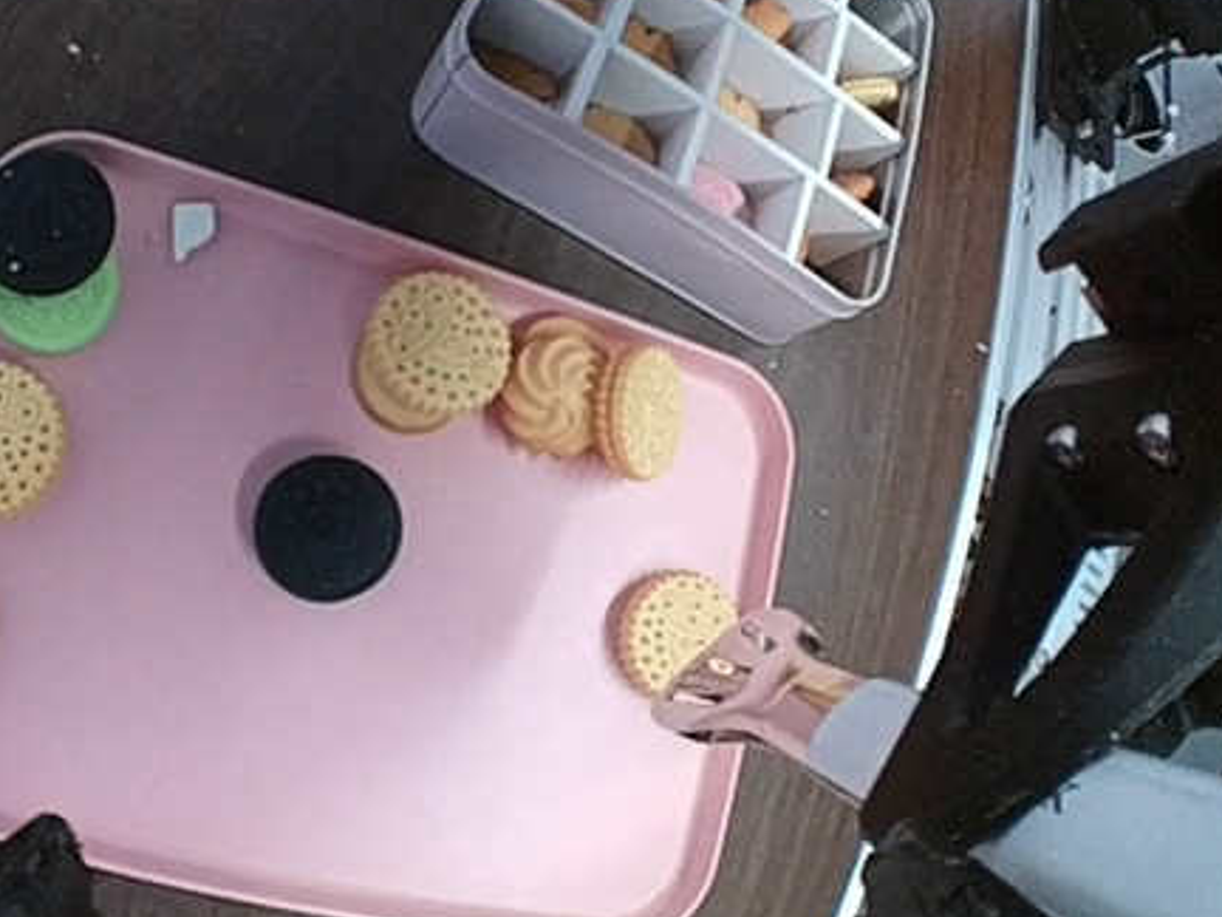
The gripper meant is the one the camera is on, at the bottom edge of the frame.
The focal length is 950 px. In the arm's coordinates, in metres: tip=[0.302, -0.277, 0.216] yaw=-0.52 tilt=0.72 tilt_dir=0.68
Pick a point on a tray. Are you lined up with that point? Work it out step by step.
Tray: at (425, 754)
Spot straight below the gripper: (281, 711)
Error right in the image ≈ 0.047 m
Error up in the image ≈ -0.014 m
Image right, in the arm's axes = (cos(yaw), sin(yaw)) = (cos(-0.52), sin(-0.52)) = (0.868, -0.497)
Image up, in the arm's axes = (-sin(yaw), cos(yaw)) = (0.497, 0.868)
Move = error right * image right + error up * image up = 0.047 * (0.868, -0.497) + (-0.014) * (0.497, 0.868) = (0.034, -0.036) m
New position = tip + move = (0.302, -0.277) + (0.034, -0.036) = (0.336, -0.313) m
Length of the move = sqrt(0.034^2 + (-0.036)^2) = 0.050 m
Lined up (within 0.02 m)? 0.050 >= 0.02, so no
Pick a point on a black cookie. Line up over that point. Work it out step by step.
Black cookie: at (329, 519)
Spot straight below the gripper: (281, 711)
Error right in the image ≈ 0.012 m
Error up in the image ≈ 0.061 m
Image right, in the arm's axes = (cos(yaw), sin(yaw)) = (cos(-0.52), sin(-0.52)) = (0.868, -0.497)
Image up, in the arm's axes = (-sin(yaw), cos(yaw)) = (0.497, 0.868)
Move = error right * image right + error up * image up = 0.012 * (0.868, -0.497) + 0.061 * (0.497, 0.868) = (0.041, 0.047) m
New position = tip + move = (0.302, -0.277) + (0.041, 0.047) = (0.343, -0.230) m
Length of the move = sqrt(0.041^2 + 0.047^2) = 0.062 m
Lined up before the move (within 0.02 m)? 0.062 >= 0.02, so no
